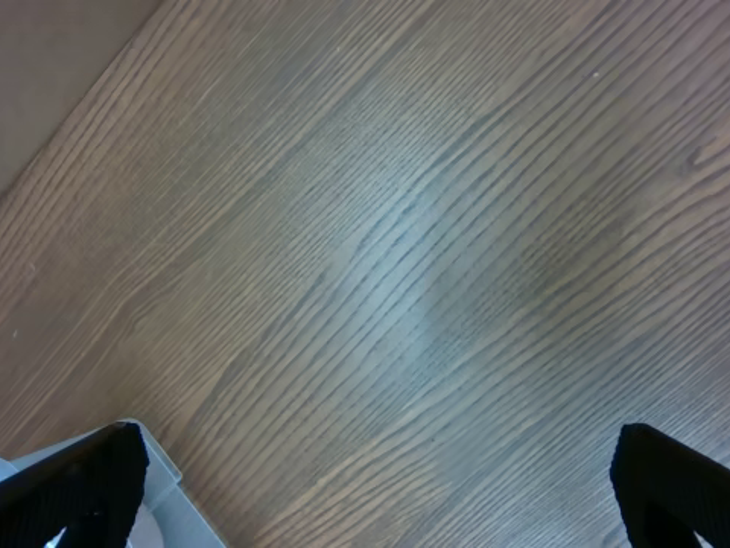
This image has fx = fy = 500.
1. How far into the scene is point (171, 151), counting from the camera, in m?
0.410 metres
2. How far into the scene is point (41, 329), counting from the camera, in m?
0.450 metres
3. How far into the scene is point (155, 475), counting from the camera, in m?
0.430 metres
